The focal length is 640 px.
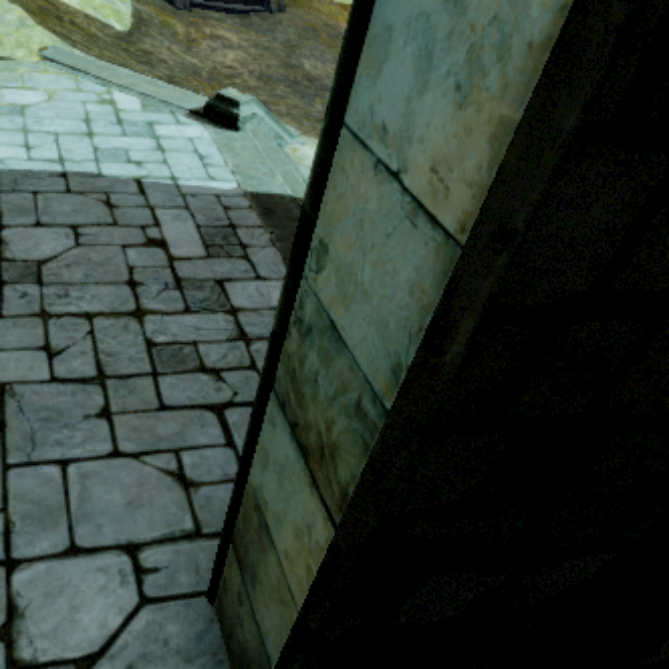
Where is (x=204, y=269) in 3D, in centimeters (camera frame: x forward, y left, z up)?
(702, 146, 70)

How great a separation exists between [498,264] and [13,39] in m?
12.5

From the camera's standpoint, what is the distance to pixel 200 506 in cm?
445

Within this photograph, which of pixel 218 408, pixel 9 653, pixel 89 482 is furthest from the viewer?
pixel 218 408

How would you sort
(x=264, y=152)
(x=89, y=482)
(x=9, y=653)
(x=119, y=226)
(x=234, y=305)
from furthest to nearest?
(x=264, y=152), (x=119, y=226), (x=234, y=305), (x=89, y=482), (x=9, y=653)

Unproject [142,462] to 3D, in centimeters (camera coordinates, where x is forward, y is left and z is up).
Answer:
(463, 147, -97)

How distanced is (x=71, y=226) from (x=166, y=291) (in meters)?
1.58

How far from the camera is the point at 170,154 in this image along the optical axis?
30.3 ft

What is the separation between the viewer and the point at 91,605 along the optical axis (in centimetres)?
361

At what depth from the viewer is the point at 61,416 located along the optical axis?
188 inches

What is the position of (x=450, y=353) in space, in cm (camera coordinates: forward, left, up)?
(169, -27, -6)

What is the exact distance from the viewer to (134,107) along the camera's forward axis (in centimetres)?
1031

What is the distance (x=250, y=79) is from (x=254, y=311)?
11.2m

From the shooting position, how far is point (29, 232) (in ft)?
22.2

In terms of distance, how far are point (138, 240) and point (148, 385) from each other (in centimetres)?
246

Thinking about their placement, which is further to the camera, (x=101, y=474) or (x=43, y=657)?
(x=101, y=474)

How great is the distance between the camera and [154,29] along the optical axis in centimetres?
1691

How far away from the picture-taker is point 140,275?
662 cm

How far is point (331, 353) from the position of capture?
2.30 m

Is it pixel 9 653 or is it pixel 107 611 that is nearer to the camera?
pixel 9 653

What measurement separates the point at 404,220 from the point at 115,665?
3.02 m

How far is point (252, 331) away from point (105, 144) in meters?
4.48
